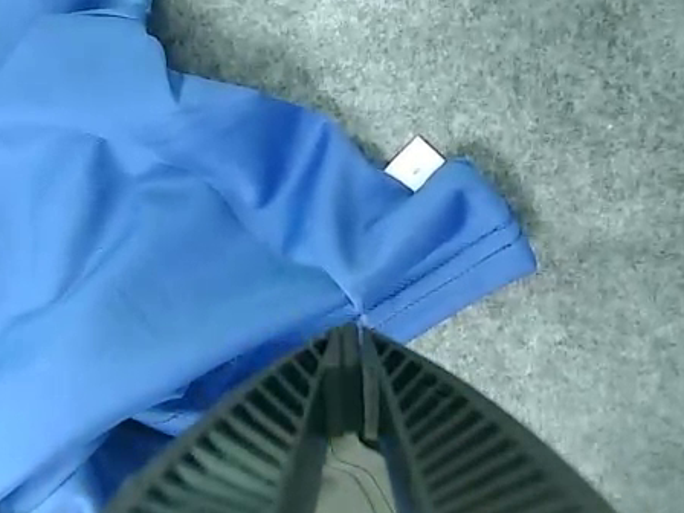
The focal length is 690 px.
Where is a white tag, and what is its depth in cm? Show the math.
Location: (416, 164)
Edge pixels: (400, 182), (431, 146)
Size in pixels = sqrt((431 - 400)^2 + (182 - 146)^2) = 48 px
True size: about 1.6 cm
Depth = focal length * true size / size in pixels = 690 * 1.6 / 48 = 23.0 cm
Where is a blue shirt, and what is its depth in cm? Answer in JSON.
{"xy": [112, 199], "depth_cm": 21.1}
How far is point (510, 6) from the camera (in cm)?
22.4
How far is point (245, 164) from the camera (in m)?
0.212
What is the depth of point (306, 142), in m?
0.220
